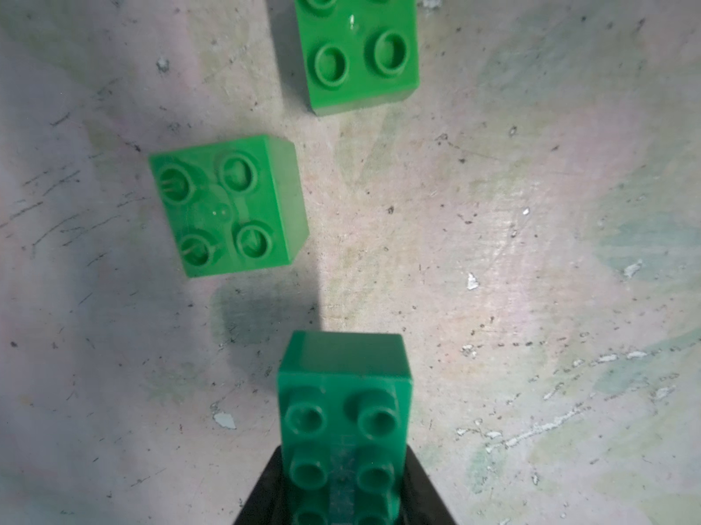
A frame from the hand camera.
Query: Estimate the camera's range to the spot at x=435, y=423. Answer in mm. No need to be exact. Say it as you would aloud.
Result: one hundred forty-three millimetres
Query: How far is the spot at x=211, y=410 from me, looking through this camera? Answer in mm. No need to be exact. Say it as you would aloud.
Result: one hundred forty-two millimetres
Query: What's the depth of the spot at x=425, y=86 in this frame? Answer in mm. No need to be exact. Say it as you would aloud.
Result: one hundred millimetres
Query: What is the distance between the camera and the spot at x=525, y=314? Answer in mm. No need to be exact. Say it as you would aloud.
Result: one hundred twenty-five millimetres
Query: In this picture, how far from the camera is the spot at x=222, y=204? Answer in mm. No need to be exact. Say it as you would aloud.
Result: seventy-five millimetres
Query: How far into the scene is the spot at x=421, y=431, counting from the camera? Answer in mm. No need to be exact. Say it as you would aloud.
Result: one hundred forty-five millimetres
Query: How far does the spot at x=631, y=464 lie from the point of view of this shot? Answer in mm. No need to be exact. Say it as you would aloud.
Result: one hundred fifty millimetres
